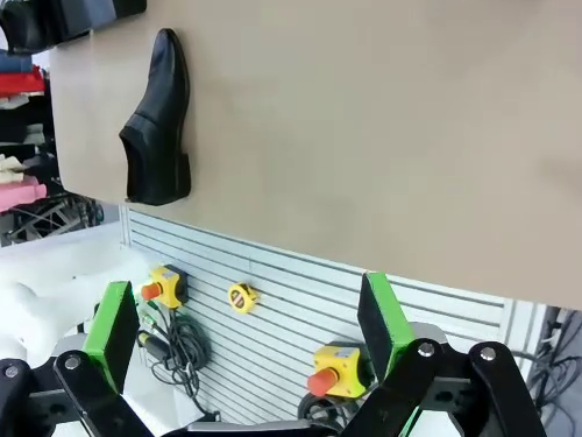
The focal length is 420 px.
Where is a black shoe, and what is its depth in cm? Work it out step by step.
Position in the image: (160, 180)
Edge pixels: (154, 46), (155, 205)
Span in pixels = √((155 - 154)² + (205 - 46)²) = 159 px
Physical span ≈ 25.0 cm
Distance from the camera = focal length · physical span / span in pixels = 420 · 25.0 / 159 = 66.0 cm
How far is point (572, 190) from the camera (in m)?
0.289
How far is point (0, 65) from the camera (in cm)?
166.9
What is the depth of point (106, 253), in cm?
215.1
